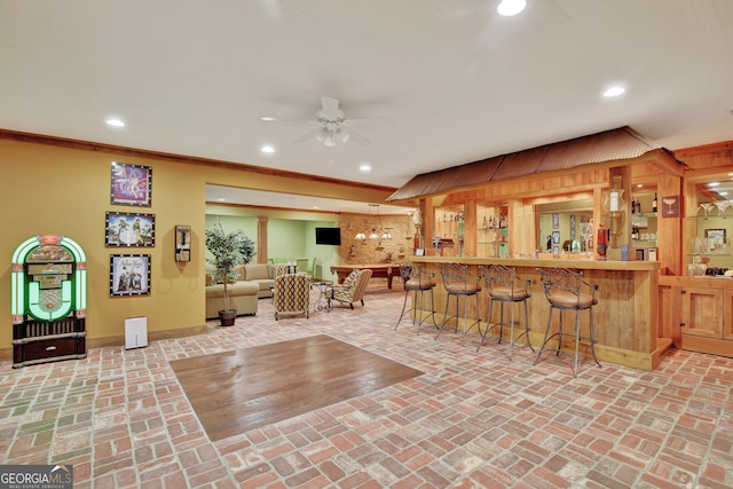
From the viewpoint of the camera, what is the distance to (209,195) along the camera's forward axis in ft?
28.9

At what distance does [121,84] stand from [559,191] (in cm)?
636

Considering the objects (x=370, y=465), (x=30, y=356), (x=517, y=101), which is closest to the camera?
(x=370, y=465)

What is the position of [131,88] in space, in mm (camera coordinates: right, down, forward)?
(-2125, -1406, 3080)

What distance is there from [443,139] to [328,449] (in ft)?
12.4

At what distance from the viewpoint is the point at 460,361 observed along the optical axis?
4.14 m

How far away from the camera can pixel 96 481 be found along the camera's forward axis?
2.03 meters

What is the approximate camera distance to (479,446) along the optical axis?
2.37 meters

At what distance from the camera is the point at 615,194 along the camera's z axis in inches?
163

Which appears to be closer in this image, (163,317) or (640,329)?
(640,329)

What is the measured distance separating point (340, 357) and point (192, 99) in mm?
3328

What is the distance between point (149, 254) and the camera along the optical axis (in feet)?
16.9

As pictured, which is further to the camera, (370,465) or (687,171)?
(687,171)

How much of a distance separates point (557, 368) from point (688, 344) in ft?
7.23

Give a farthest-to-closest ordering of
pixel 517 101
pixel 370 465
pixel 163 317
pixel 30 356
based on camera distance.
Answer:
pixel 163 317 > pixel 30 356 > pixel 517 101 > pixel 370 465

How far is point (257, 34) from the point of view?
2305 mm

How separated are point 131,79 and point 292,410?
315 centimetres

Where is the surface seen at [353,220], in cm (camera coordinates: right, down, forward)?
(-50, -91, 1291)

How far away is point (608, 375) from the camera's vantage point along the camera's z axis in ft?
12.0

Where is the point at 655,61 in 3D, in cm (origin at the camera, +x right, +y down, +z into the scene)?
(220, -139, 259)

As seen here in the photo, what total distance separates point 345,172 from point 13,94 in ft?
14.9

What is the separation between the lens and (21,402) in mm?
3076

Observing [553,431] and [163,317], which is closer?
[553,431]
